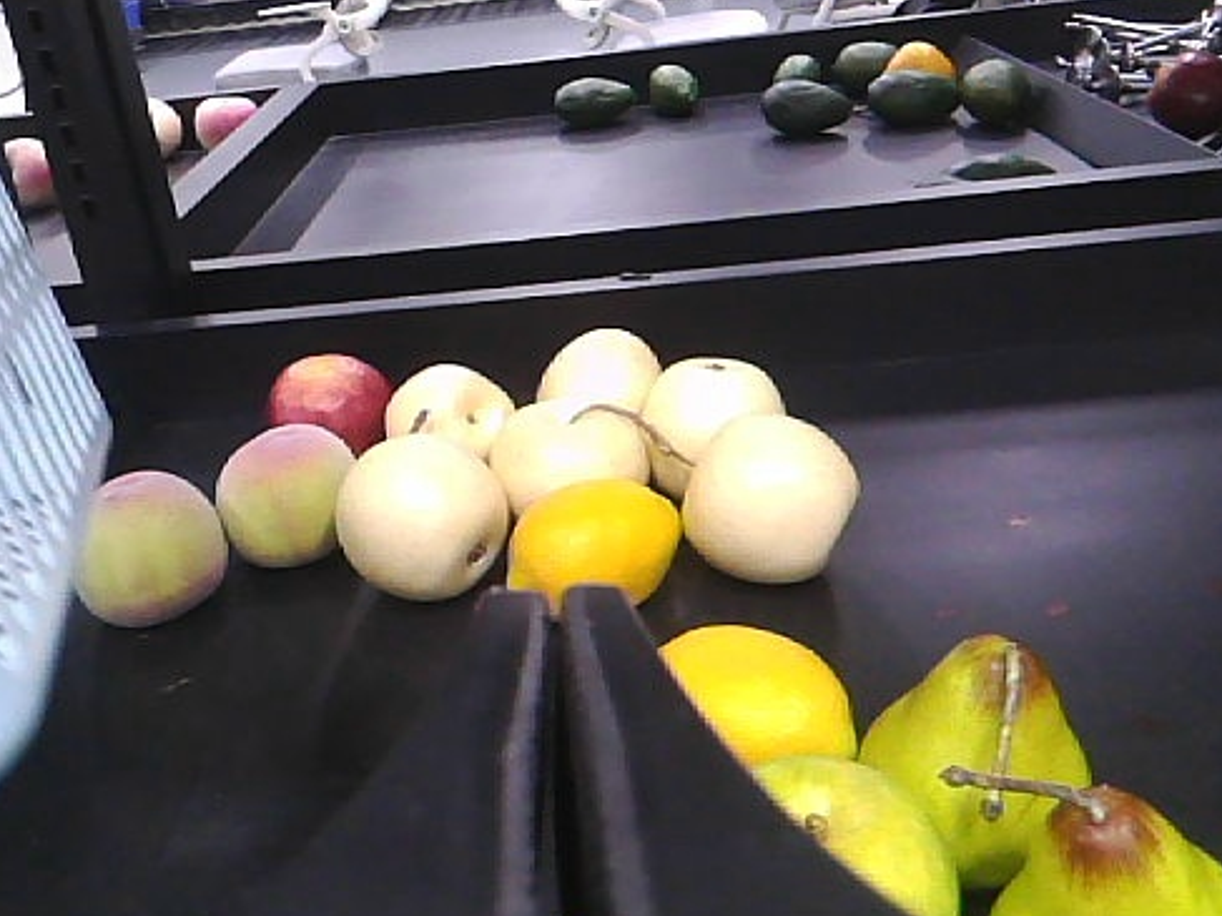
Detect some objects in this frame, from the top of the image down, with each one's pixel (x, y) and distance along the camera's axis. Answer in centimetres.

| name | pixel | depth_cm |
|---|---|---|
| yellow lemon | [927, 56] | 134.9 |
| peach | [217, 116] | 153.5 |
| pale yellow round fruit | [608, 365] | 70.6 |
| red apple | [345, 395] | 73.0 |
| pale yellow round fruit | [693, 397] | 65.7 |
| peach | [277, 493] | 64.4 |
| pale yellow round fruit | [769, 498] | 57.0 |
| pale yellow round fruit | [422, 518] | 59.2 |
| yellow lemon | [613, 530] | 57.3 |
| peach | [154, 545] | 61.6 |
| yellow lemon | [766, 693] | 44.8 |
| green pear | [989, 703] | 39.9 |

